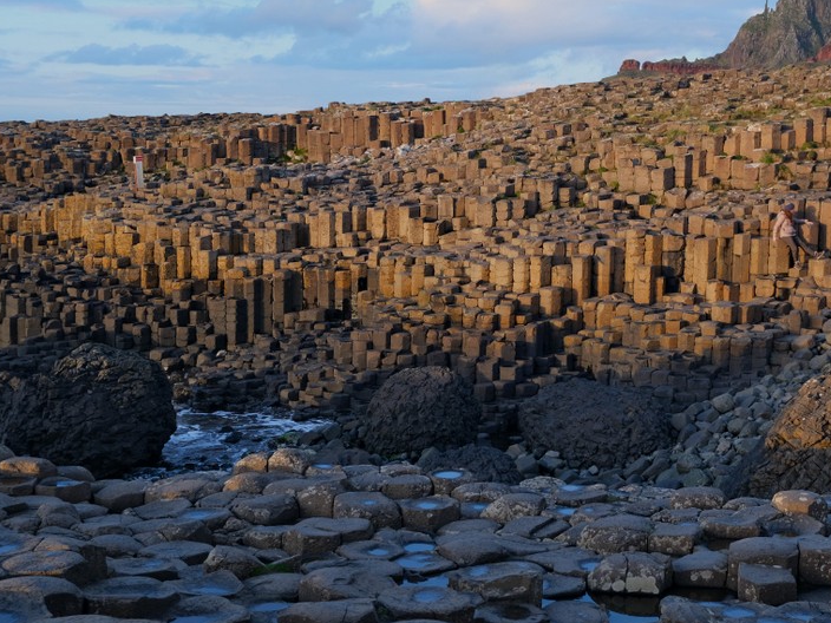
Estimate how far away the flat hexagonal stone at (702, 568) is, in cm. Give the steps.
Edges: (671, 568), (727, 568)
Actual size ≈ 33.3 cm
Apparent size = 727 - 671 = 56 px
Focal length ≈ 1260 px
Depth = focal length · actual size / apparent size = 1260 · 33.3 / 56 = 749.2 cm
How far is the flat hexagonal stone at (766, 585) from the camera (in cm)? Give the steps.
Edges: (736, 583), (797, 587)
Actual size ≈ 34.9 cm
Apparent size = √((797 - 736)² + (587 - 583)²) = 61 px
Depth = focal length · actual size / apparent size = 1260 · 34.9 / 61 = 720.9 cm
